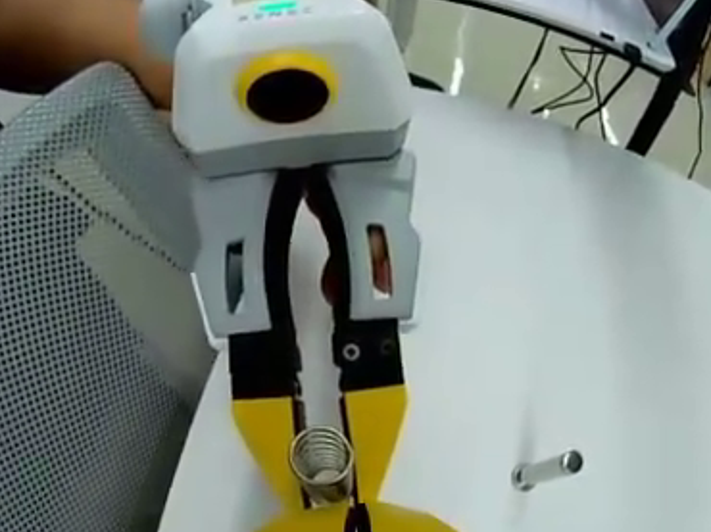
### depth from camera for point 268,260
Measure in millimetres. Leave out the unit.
132

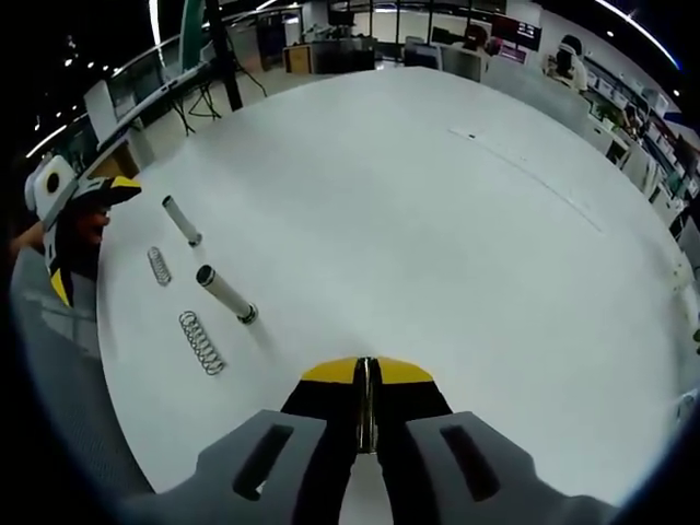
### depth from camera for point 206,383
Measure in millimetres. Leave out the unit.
119

